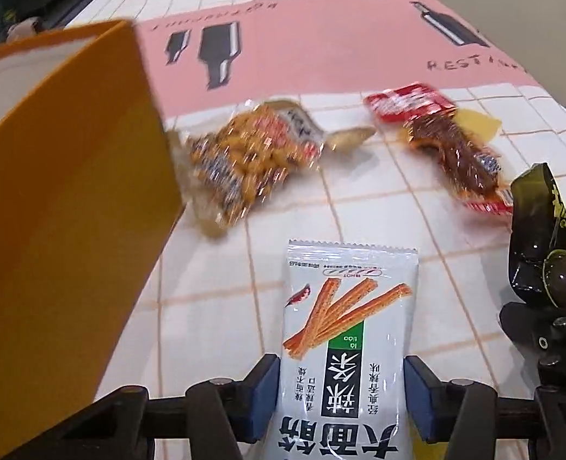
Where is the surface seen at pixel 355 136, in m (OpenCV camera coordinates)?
(0.043, -0.058, 0.241)

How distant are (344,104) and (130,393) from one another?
0.837ft

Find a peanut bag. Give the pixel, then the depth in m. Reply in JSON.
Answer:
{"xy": [251, 157], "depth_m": 0.226}

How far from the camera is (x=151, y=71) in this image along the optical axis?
36.7cm

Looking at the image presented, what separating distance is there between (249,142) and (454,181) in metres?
0.123

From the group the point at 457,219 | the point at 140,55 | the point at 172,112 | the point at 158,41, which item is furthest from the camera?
the point at 158,41

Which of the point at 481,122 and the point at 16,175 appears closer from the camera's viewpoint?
the point at 16,175

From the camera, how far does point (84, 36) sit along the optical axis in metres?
0.159

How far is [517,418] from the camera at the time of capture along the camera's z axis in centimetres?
7.6

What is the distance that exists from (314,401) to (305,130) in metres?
0.169

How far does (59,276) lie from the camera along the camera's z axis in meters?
0.134

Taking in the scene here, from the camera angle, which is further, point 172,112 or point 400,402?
point 172,112

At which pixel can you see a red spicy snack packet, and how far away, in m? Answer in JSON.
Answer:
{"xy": [447, 140], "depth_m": 0.233}

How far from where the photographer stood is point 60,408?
13.4cm

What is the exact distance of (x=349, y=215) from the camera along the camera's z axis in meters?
0.218

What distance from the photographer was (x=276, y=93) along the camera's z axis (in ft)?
1.014

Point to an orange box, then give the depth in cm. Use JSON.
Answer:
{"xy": [34, 211], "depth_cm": 11.8}

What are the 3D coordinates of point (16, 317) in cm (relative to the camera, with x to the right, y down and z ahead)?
(-9.1, 2.6, 11.3)

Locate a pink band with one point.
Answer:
[322,42]

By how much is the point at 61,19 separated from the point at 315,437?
2878mm

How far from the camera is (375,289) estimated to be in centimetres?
15.6
